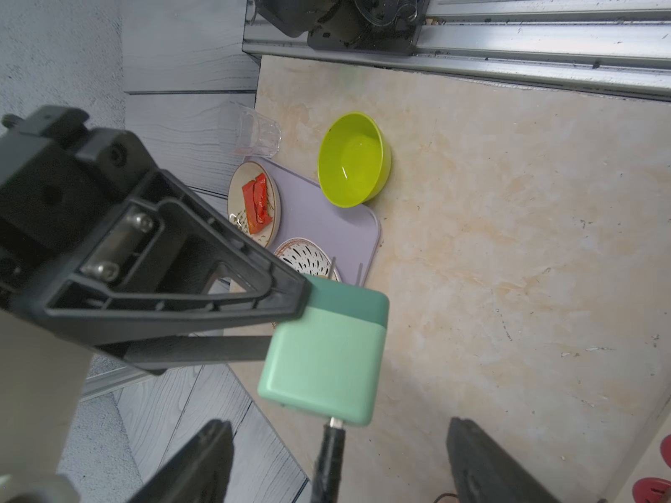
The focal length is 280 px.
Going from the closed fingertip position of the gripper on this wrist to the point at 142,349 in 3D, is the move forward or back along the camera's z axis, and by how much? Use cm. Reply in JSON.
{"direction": "forward", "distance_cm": 2.4}

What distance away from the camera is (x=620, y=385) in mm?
254

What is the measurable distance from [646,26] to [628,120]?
0.215 ft

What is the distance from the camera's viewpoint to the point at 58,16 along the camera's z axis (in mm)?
426

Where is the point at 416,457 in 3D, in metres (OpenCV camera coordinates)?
(0.114, 0.274, 0.388)

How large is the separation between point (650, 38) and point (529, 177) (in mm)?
119

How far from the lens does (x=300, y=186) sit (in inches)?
19.67

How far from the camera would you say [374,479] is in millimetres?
438

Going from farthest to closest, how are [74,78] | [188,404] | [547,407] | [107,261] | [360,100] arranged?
[188,404], [74,78], [360,100], [547,407], [107,261]

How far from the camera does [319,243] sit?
478 mm

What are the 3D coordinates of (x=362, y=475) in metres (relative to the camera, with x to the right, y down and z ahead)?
(0.044, 0.351, 0.454)

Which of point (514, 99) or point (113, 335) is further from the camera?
point (514, 99)

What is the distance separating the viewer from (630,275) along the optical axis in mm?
249

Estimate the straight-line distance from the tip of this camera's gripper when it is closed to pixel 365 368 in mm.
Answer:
21

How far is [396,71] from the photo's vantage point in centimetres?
38.1

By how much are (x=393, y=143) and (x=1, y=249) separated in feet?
1.24

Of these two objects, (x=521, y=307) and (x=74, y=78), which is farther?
(x=74, y=78)

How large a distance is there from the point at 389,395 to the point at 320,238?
0.25 metres

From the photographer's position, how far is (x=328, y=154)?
0.41 meters

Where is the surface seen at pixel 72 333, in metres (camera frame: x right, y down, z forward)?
(-0.084, 0.025, 0.088)

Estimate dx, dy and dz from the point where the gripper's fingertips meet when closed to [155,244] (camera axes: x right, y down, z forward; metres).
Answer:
(-0.062, -0.058, 0.007)

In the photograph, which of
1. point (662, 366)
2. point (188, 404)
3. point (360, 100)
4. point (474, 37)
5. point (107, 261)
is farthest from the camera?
point (188, 404)

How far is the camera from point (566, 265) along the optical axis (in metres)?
0.28

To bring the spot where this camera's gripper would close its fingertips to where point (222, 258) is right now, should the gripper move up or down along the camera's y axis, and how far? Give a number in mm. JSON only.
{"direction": "up", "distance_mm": 52}

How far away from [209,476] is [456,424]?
0.08m

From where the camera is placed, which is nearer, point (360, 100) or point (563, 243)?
point (563, 243)

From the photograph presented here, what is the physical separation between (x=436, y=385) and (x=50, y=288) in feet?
1.28
